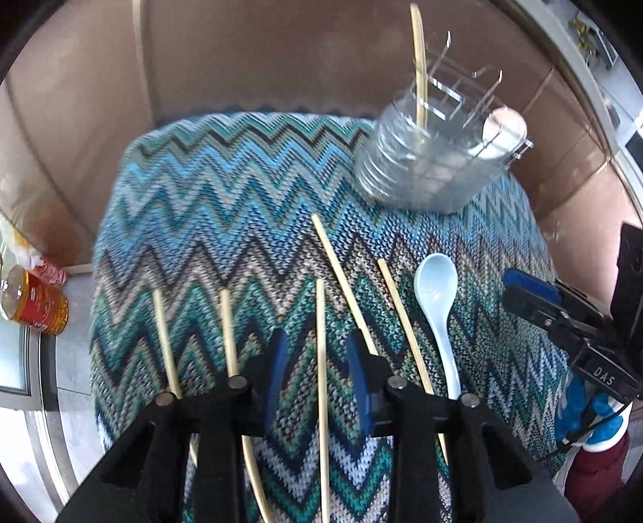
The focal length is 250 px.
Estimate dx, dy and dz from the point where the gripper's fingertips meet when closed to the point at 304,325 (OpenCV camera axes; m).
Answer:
(-0.010, 0.003, 0.040)

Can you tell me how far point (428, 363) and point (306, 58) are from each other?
1.103 ft

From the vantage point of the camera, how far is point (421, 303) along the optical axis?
0.183 m

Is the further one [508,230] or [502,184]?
[502,184]

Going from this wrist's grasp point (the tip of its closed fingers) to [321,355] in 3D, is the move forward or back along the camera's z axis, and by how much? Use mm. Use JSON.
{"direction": "forward", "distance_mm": 32}

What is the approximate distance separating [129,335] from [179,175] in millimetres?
151

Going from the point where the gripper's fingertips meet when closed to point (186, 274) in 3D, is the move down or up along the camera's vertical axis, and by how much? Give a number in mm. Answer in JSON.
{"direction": "up", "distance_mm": 32}

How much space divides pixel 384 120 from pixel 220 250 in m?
0.168

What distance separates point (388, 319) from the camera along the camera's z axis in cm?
18.5

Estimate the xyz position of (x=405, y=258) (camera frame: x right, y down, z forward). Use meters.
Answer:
(0.077, -0.011, 0.211)

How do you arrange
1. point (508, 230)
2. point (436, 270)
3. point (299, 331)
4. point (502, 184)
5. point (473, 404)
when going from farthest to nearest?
point (502, 184)
point (508, 230)
point (436, 270)
point (299, 331)
point (473, 404)

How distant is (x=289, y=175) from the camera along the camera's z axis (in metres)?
0.222

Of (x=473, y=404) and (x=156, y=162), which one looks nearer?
(x=473, y=404)

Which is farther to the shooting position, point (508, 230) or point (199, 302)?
point (508, 230)

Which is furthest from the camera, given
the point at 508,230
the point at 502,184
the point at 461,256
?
the point at 502,184

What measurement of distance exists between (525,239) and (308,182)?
326 mm

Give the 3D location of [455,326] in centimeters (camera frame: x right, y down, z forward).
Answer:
(12.4, 5.0, 19.6)

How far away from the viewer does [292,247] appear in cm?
19.2

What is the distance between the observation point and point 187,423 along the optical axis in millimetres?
62

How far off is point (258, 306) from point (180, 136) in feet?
0.710

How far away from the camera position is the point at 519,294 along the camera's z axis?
12.4cm

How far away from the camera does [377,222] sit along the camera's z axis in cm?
22.1

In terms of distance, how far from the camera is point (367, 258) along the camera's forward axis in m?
0.202

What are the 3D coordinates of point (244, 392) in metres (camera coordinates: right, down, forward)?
(-0.025, 0.040, 0.073)

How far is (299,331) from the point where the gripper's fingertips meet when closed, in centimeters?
4.0

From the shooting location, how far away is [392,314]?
0.188m

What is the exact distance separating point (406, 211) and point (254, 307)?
0.174 m
